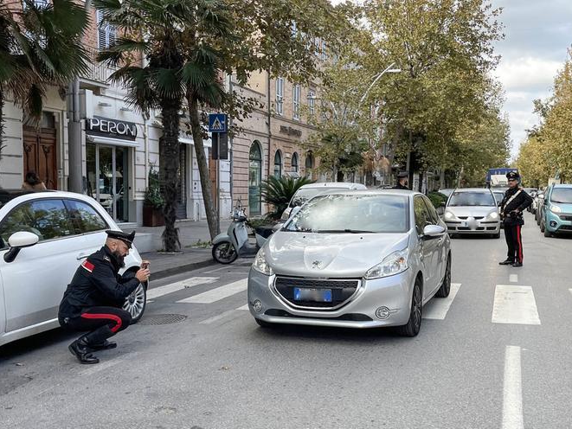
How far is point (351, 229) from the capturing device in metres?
6.70

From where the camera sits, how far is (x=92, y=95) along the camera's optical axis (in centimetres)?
1943

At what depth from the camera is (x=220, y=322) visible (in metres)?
6.98

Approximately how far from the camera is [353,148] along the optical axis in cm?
3146

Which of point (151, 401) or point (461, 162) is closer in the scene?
point (151, 401)

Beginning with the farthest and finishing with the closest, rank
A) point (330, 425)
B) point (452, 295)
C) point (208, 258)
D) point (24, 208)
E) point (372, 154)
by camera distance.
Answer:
1. point (372, 154)
2. point (208, 258)
3. point (452, 295)
4. point (24, 208)
5. point (330, 425)

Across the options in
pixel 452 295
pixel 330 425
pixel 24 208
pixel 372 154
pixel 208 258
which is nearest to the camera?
pixel 330 425

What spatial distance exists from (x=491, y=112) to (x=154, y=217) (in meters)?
39.3

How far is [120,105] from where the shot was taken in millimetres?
21172

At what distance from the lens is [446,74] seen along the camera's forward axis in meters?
31.2

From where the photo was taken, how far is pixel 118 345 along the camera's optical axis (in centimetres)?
606

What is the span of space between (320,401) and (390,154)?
31854 millimetres

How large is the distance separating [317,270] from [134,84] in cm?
874

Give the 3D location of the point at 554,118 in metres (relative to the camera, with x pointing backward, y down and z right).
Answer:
(-44.24, -7.29, 20.26)

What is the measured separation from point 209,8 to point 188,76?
1443 millimetres

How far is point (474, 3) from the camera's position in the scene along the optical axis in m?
31.2

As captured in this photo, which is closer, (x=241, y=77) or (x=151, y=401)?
(x=151, y=401)

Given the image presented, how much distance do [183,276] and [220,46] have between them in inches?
235

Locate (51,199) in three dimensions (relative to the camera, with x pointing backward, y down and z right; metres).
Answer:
(-6.36, -0.16, -2.43)

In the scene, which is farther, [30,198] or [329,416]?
[30,198]

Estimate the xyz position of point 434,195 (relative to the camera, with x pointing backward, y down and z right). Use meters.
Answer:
(-35.87, -1.18, 9.02)

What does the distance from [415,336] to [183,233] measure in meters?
14.4

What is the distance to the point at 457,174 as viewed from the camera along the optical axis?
242ft
